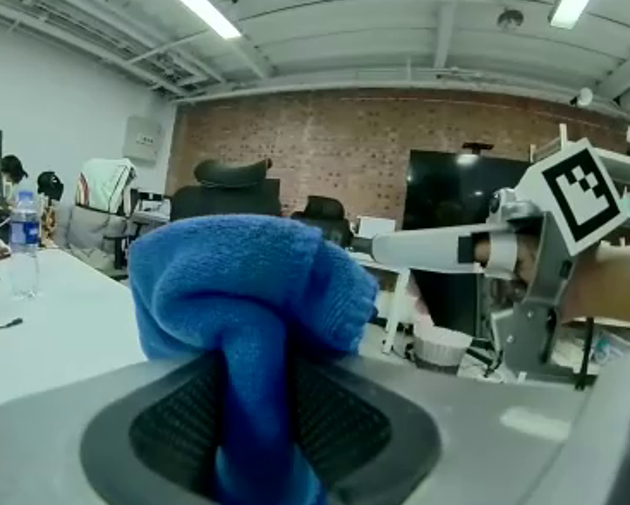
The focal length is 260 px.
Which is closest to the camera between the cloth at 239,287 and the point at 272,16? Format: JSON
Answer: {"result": "cloth at 239,287"}
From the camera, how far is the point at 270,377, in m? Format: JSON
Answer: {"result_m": 0.091}
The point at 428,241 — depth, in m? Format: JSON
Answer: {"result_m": 0.177}
